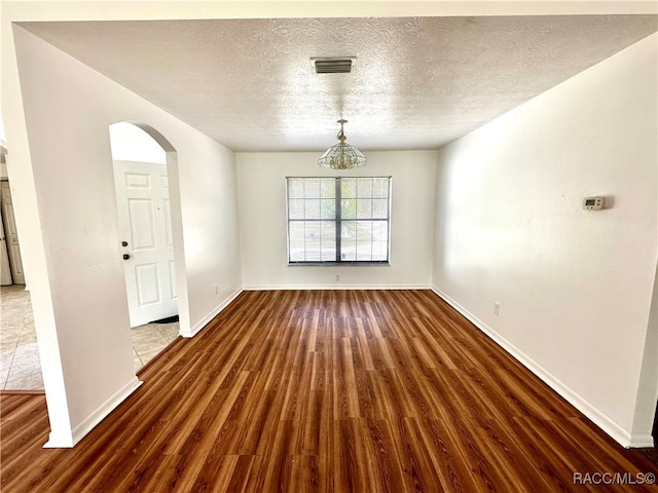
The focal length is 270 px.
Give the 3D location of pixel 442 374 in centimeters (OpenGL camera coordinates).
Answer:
(98, -111, -238)

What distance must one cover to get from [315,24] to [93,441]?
2.74 meters

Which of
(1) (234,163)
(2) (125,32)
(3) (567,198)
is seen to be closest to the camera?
(2) (125,32)

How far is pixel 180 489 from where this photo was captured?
4.60ft

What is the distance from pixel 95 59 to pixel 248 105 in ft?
3.49

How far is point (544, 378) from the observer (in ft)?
7.42

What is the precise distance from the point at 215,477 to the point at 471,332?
2853 millimetres

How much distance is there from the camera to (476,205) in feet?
11.1

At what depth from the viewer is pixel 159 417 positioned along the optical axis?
1.90 meters

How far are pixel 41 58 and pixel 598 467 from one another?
12.5ft

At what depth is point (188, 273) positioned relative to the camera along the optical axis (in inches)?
122

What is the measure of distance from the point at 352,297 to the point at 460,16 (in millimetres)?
3799

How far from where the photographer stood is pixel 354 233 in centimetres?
504

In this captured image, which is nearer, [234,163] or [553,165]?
[553,165]

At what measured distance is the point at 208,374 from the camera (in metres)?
2.40

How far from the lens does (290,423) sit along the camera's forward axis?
1833 mm

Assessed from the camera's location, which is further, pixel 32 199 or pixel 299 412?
pixel 299 412

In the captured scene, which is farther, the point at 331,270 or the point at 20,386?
the point at 331,270

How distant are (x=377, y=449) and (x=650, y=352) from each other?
166 cm

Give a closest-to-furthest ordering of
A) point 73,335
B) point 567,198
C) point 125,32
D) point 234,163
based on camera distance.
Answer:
point 125,32
point 73,335
point 567,198
point 234,163

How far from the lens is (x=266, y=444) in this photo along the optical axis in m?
1.68

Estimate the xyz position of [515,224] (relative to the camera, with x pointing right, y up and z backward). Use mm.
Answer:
(1805, 214, -2656)

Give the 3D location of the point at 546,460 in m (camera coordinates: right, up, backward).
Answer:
(1.23, -1.22, -1.56)
